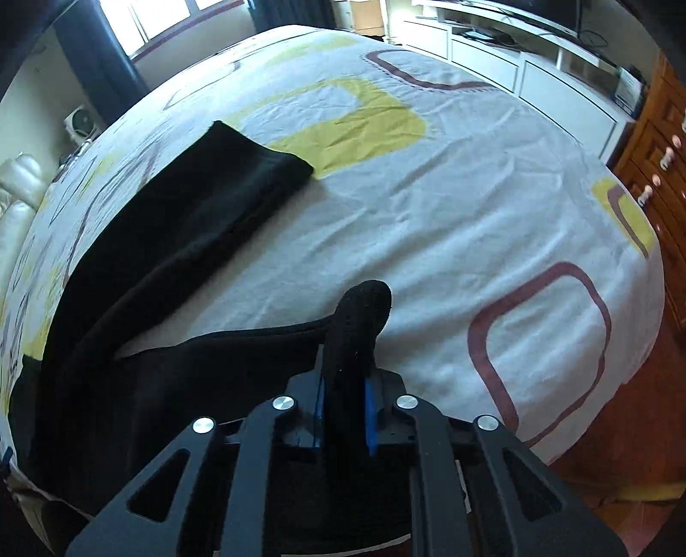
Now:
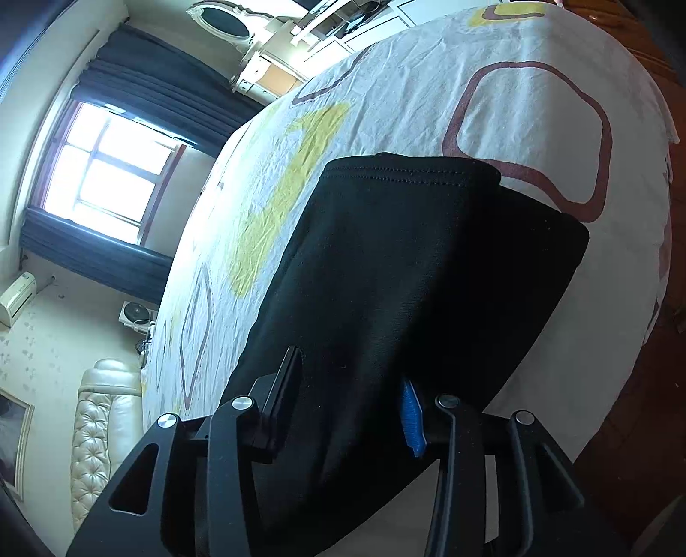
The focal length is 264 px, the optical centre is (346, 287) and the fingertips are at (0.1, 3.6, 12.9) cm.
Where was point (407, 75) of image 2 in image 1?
[508, 174]
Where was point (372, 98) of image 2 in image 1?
[455, 156]
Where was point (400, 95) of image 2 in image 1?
[486, 193]
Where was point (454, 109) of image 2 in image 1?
[517, 285]
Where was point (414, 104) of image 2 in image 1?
[492, 225]
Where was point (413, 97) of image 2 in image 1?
[497, 212]
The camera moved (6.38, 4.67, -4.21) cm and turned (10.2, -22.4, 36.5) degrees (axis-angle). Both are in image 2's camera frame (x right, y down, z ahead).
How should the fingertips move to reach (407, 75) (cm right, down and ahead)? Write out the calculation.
Match in image 1: (508, 174)
Lens distortion: noticeable, but triangulation still works here
With the camera's turn undone = (508, 174) rotated by (-10.2, 22.4, -36.5) degrees = (541, 78)
Shift in x = 541 - 407 = 134 px
Pixels from centre = 541 - 346 = 195 px
Depth = (focal length × move right - pixels from centre × move ahead) / shift = (264 × 6.38 - 195 × (-4.21)) / 134 = (1684.32 - (-820.95)) / 134 = 2505.27 / 134 = 18.7 cm
Right of the camera ≈ 5.9 cm
Down from the camera ≈ -20.4 cm
Offset = (right, down, depth) - fingertips = (5.9, -20.4, 18.7) - (0.1, 3.6, 12.9) = (5.8, -24.0, 5.8) cm
If I closed now, would that point be between the fingertips? no
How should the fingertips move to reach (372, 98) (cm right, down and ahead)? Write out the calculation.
Match in image 1: (455, 156)
Lens distortion: noticeable, but triangulation still works here
With the camera's turn undone = (455, 156) rotated by (-10.2, 22.4, -36.5) degrees = (472, 116)
Shift in x = 472 - 372 = 100 px
Pixels from centre = 472 - 346 = 126 px
Depth = (focal length × move right - pixels from centre × move ahead) / shift = (264 × 6.38 - 126 × (-4.21)) / 100 = (1684.32 - (-530.46)) / 100 = 2214.78 / 100 = 22.1 cm
Right of the camera ≈ 2.6 cm
Down from the camera ≈ -19.5 cm
Offset = (right, down, depth) - fingertips = (2.6, -19.5, 22.1) - (0.1, 3.6, 12.9) = (2.5, -23.1, 9.2) cm
If I closed now, would that point be between the fingertips? no
